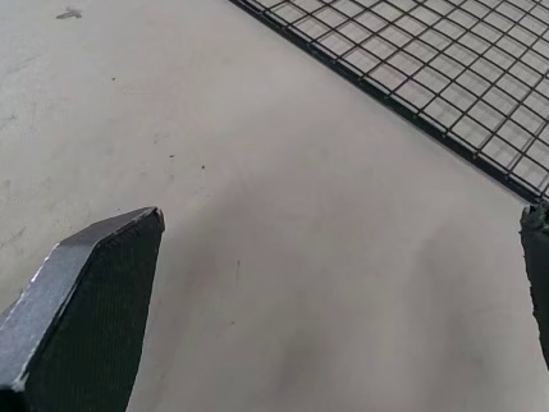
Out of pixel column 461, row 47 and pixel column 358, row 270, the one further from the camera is pixel column 461, row 47.
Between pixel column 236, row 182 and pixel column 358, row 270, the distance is 4.2 cm.
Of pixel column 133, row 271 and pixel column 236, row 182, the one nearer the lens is pixel column 133, row 271.
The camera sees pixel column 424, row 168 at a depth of 16.2 cm.
